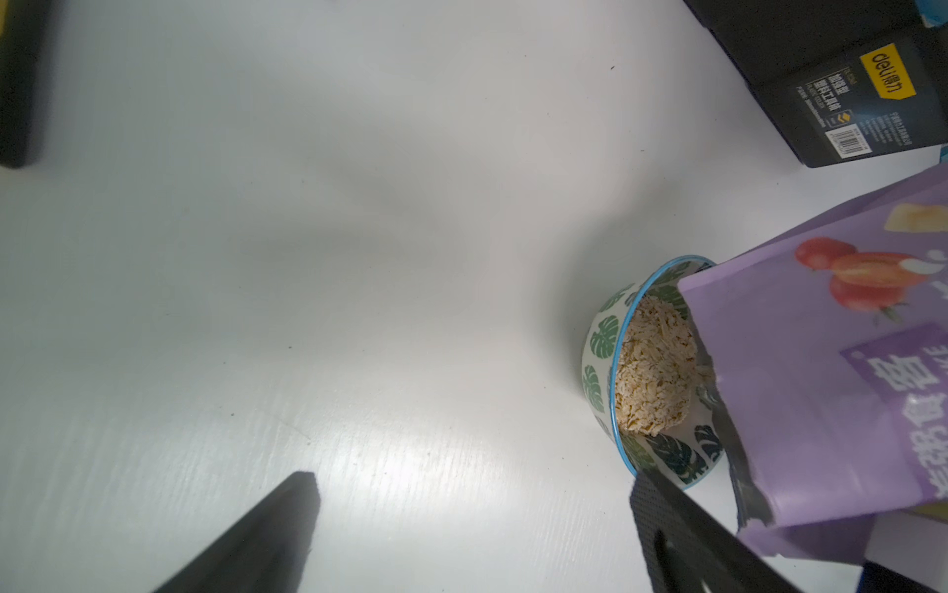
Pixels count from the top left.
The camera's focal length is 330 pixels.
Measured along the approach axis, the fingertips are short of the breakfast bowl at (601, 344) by 8.1 cm.
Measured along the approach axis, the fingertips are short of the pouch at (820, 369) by 3.4 cm.
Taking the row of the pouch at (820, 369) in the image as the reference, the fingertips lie below it.
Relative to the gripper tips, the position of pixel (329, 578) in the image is lower.
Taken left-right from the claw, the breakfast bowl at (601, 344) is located 6.7 cm to the right.
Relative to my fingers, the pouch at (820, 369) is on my right.
